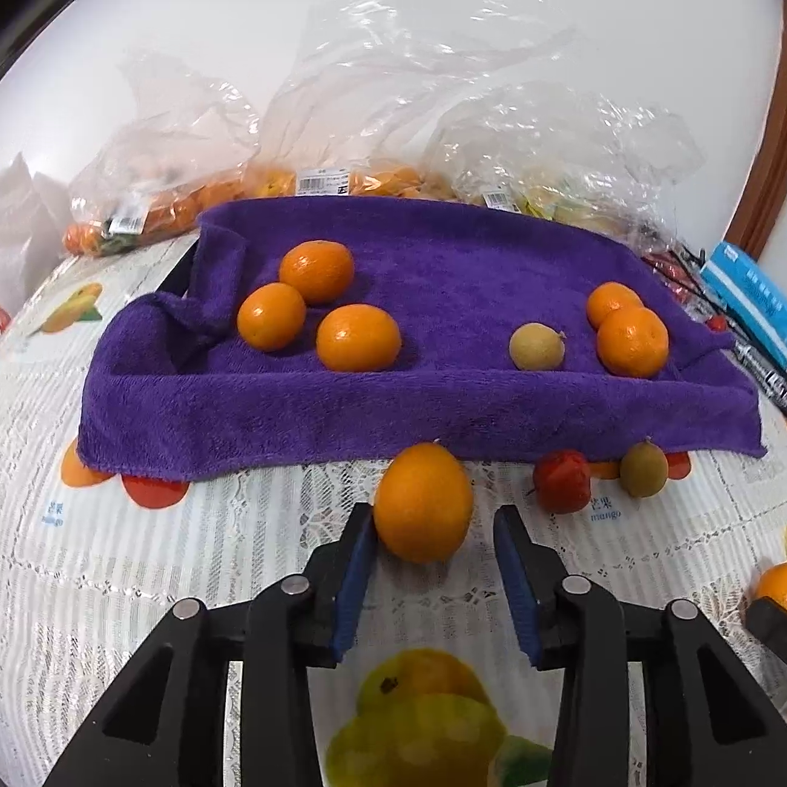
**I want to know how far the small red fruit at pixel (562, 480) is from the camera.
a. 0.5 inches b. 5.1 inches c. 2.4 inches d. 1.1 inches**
b

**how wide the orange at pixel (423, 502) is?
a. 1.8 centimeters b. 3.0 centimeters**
b

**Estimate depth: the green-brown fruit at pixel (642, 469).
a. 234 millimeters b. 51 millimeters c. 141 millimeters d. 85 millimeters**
c

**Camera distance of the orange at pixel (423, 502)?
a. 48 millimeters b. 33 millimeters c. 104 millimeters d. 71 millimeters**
c

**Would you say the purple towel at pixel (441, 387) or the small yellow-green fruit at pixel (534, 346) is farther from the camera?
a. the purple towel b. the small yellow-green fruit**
b

